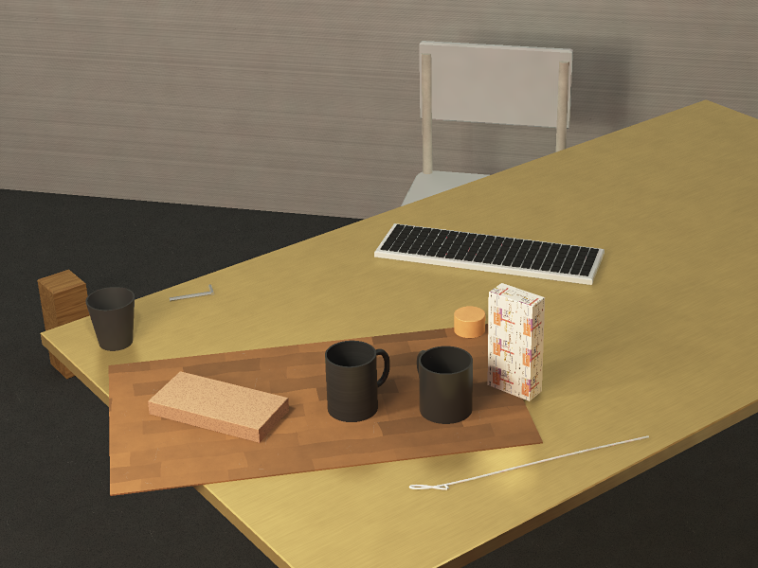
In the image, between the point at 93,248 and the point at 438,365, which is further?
the point at 93,248

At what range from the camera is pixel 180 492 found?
362.3 cm

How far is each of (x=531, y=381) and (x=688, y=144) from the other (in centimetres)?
114.1

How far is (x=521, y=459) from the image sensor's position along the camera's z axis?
226.5 cm

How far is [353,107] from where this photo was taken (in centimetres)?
475.2

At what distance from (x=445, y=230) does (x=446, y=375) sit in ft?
2.202

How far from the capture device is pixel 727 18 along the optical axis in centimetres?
432.6

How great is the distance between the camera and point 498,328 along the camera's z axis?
2379 millimetres

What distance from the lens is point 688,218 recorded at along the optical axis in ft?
9.790

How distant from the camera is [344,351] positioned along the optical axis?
7.838ft

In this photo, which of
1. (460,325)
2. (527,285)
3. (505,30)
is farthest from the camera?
(505,30)

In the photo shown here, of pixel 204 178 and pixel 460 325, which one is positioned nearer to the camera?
pixel 460 325

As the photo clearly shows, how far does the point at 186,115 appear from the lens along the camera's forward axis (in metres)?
4.913

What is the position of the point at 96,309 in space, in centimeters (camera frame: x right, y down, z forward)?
(-49.5, 4.4, 253.3)

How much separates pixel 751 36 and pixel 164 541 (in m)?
2.294

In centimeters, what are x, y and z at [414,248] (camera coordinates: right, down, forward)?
(7.0, -7.0, 286.2)

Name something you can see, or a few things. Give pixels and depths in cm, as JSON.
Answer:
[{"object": "keyboard", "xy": [491, 254], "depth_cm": 283.2}]

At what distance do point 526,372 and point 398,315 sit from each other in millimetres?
363
